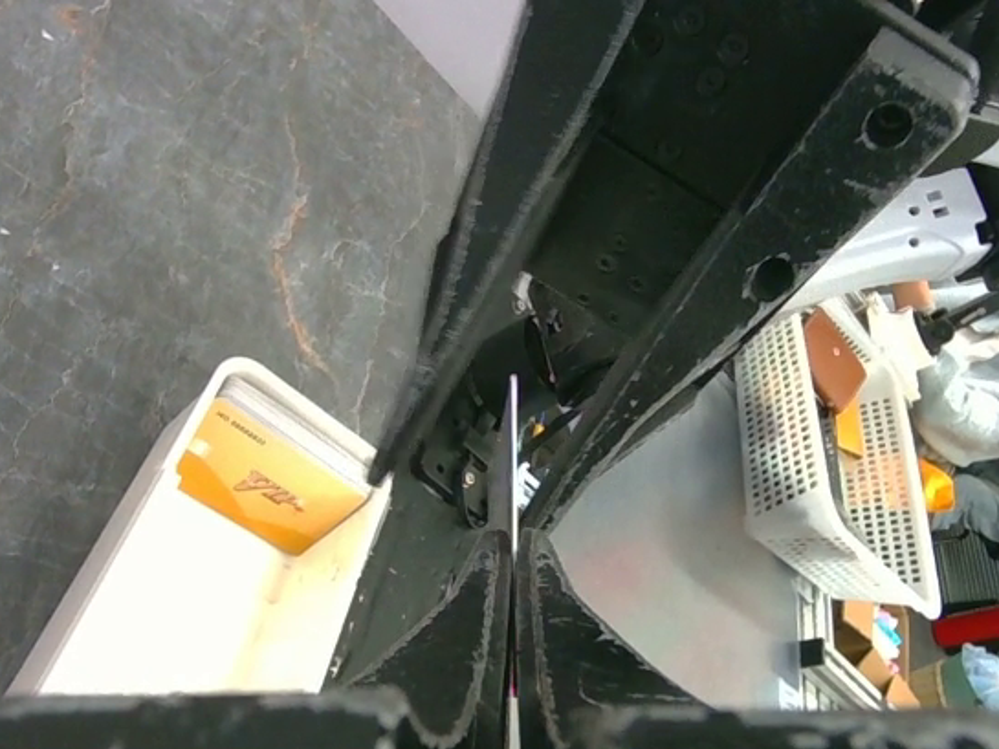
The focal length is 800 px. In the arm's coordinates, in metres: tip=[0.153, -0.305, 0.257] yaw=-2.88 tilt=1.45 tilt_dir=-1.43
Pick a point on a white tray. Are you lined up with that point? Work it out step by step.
White tray: at (195, 612)
Going straight down, the gripper lands at: (59, 721)
Error right in the image ≈ 0.043 m
Error up in the image ≈ 0.052 m
Image right, in the arm's axes = (cos(yaw), sin(yaw)) = (cos(-2.88), sin(-2.88)) = (-0.966, -0.259)
Image up, in the arm's axes = (-sin(yaw), cos(yaw)) = (0.259, -0.966)
Move = error right × image right + error up × image up = 0.043 × (-0.966, -0.259) + 0.052 × (0.259, -0.966) = (-0.028, -0.061) m
Goal = tip + move = (0.153, -0.305) + (-0.028, -0.061) = (0.125, -0.366) m
Length of the move = √((-0.028)² + (-0.061)²) = 0.067 m
Lined up (within 0.02 m)? 0.067 ≥ 0.02, so no
